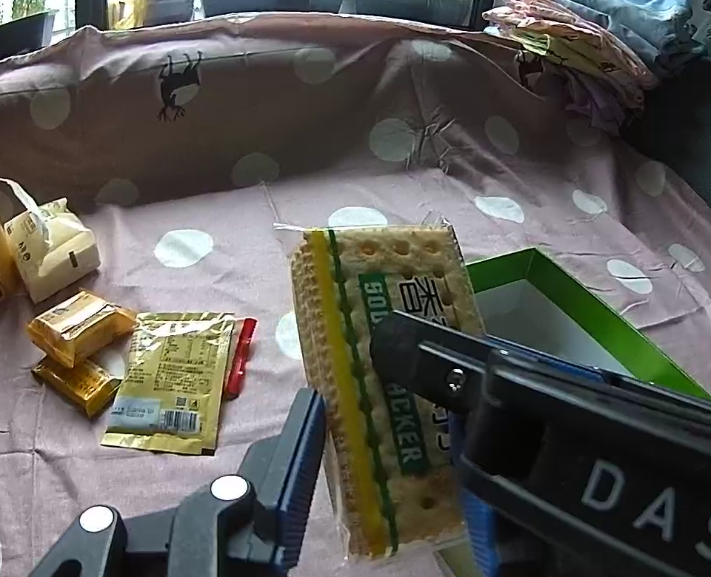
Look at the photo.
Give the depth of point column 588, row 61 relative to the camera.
I'd say 67 centimetres.
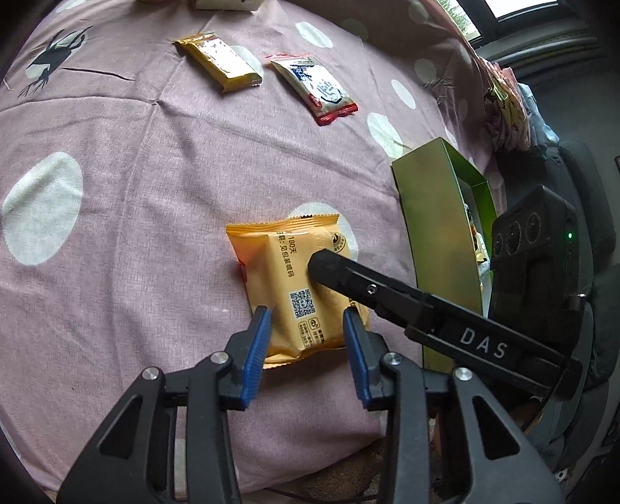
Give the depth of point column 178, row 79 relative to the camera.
I'd say 13 centimetres.
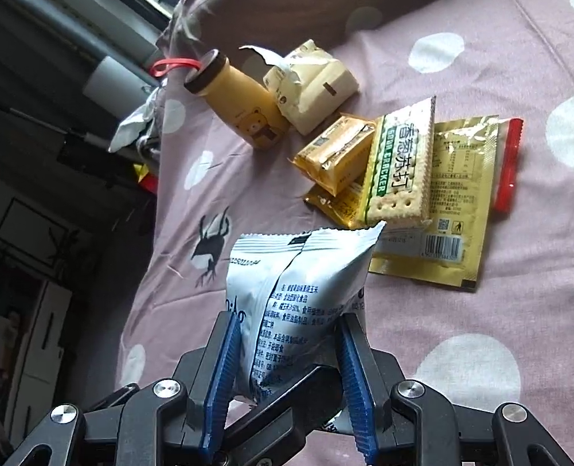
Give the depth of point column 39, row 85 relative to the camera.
I'd say 111 centimetres.
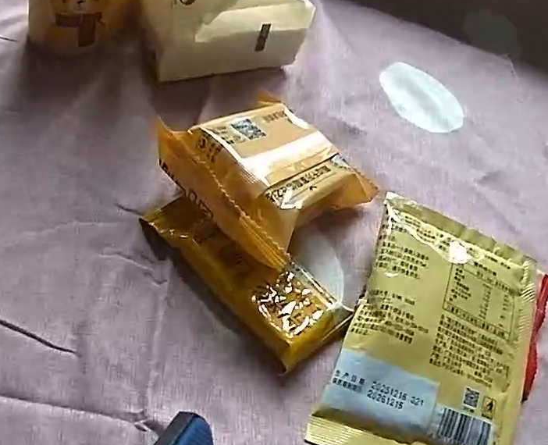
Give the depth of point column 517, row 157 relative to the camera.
I'd say 31 centimetres.
